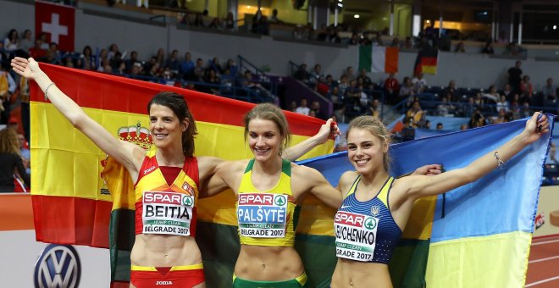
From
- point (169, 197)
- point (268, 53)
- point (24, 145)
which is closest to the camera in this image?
point (169, 197)

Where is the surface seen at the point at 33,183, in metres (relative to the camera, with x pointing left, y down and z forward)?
(1.72, 0.28, 4.84)

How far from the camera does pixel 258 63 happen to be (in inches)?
854

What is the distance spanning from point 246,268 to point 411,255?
3.82 ft

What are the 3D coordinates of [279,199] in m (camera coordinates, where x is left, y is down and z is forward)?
(0.00, 0.35, 4.31)

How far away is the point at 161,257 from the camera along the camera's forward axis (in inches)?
173

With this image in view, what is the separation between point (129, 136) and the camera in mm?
5059

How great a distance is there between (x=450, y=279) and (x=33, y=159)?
296cm

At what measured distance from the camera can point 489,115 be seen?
2103cm

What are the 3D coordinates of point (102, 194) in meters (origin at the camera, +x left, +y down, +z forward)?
(1.28, 0.37, 5.02)

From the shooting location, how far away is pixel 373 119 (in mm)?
4293

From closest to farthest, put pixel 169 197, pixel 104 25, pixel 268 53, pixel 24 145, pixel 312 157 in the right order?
pixel 169 197 < pixel 312 157 < pixel 24 145 < pixel 104 25 < pixel 268 53

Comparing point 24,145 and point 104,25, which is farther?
point 104,25

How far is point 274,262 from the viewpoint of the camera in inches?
170

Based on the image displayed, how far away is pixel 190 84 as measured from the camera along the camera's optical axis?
16.0 meters

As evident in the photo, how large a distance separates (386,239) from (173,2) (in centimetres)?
1895

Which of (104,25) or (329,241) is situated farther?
(104,25)

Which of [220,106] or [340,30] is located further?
[340,30]

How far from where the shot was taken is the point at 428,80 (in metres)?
25.3

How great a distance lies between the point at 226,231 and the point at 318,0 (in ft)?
73.9

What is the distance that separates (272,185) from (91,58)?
460 inches

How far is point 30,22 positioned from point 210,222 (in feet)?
40.1

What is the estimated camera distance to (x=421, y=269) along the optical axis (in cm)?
469
